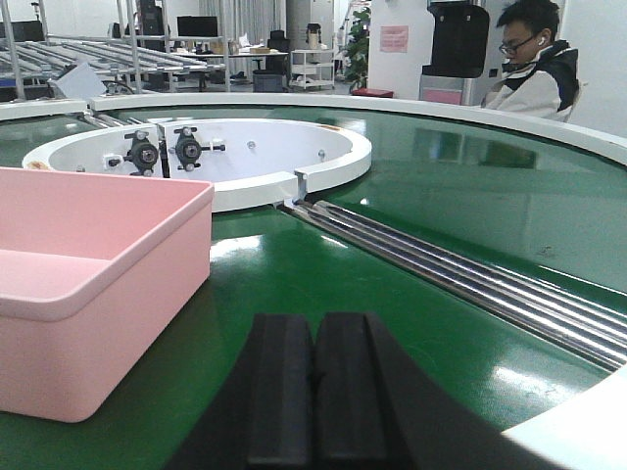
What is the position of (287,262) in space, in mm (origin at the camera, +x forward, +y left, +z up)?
(548, 28, -50)

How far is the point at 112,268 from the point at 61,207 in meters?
0.253

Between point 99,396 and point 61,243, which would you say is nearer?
point 99,396

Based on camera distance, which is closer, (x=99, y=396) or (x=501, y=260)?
(x=99, y=396)

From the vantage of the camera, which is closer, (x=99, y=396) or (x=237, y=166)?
(x=99, y=396)

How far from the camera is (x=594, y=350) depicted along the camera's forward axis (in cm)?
40.4

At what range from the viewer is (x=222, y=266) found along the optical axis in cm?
53.7

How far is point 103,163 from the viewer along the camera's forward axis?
1.011 m

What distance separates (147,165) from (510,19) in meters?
1.400

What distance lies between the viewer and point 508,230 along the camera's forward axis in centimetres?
63.8

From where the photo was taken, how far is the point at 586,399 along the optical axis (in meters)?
0.347

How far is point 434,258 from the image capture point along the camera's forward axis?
1.838 feet

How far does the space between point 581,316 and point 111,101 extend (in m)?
1.437

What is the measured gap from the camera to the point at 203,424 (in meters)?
0.079

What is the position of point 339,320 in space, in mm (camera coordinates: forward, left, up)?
(111, -6, -23)

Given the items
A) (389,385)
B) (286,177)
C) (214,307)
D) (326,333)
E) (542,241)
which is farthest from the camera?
(286,177)

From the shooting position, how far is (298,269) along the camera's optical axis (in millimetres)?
533

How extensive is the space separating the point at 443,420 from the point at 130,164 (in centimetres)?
108.7

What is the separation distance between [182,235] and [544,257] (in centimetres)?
40.7

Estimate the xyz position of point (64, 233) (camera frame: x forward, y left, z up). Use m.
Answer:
(0.537, 0.273, -0.016)

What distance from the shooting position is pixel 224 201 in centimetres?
67.1

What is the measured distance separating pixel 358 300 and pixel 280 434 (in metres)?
0.404

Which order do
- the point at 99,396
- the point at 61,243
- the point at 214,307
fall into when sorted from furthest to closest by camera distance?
1. the point at 61,243
2. the point at 214,307
3. the point at 99,396
